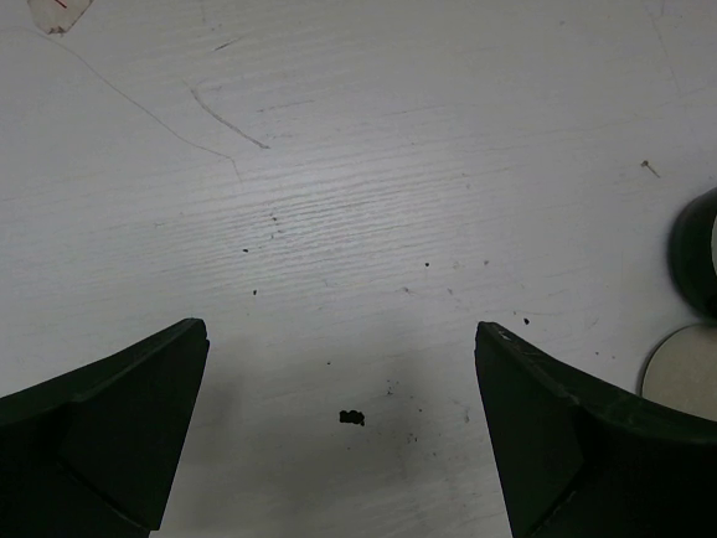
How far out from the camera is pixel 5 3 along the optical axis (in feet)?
0.66

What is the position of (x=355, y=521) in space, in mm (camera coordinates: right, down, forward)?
(-1, 104, 199)

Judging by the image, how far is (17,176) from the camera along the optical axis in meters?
0.20

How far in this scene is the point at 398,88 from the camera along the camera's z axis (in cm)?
21.4

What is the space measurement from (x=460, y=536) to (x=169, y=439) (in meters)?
0.14

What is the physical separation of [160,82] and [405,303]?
0.456ft

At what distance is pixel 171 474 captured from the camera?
12.3 cm

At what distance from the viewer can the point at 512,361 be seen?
0.377 ft

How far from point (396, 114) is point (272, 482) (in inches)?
6.46

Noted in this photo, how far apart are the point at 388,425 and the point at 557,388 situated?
122 millimetres

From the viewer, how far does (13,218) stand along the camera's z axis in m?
0.20

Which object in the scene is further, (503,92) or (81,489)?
(503,92)

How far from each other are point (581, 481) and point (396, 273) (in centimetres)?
13.3

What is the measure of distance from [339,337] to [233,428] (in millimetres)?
57

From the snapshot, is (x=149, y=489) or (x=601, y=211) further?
(x=601, y=211)

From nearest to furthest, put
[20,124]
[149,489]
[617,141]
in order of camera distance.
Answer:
1. [149,489]
2. [20,124]
3. [617,141]

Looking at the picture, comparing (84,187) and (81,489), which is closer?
(81,489)

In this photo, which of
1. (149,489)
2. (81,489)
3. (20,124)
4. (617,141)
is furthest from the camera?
(617,141)

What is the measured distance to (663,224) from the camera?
8.72 inches

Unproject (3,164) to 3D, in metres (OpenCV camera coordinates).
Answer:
(-0.145, -0.043, 0.196)

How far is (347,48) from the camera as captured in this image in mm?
214

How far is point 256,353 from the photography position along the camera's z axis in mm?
200

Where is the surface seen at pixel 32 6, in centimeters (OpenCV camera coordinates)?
(-13.6, -11.0, 20.2)
